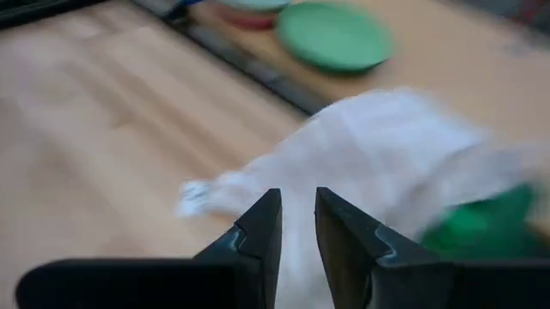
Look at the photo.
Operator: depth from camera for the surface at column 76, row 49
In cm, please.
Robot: The surface at column 76, row 49 sits about 51.9 cm away.
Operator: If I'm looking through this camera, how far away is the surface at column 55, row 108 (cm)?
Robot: The camera is 43.0 cm from the surface at column 55, row 108.
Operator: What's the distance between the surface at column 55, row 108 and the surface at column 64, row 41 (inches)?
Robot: Estimated: 7.1 in.
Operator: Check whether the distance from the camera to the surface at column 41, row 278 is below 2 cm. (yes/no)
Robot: No.
